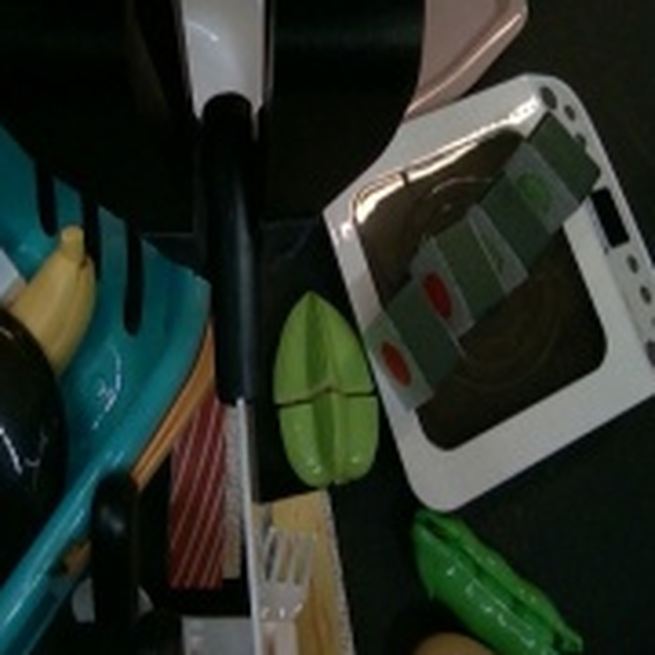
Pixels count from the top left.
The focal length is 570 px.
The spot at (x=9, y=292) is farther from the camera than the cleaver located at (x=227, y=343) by 14.3 centimetres.
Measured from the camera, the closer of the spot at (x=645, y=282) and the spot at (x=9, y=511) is the spot at (x=9, y=511).
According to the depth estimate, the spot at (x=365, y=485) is 30.6 centimetres from the camera.
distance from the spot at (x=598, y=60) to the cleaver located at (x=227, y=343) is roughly 36.0 centimetres
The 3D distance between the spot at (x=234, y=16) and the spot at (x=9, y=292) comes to 16.9 centimetres.
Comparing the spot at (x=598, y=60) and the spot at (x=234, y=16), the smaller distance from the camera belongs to the spot at (x=234, y=16).
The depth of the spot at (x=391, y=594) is 29.8 centimetres.
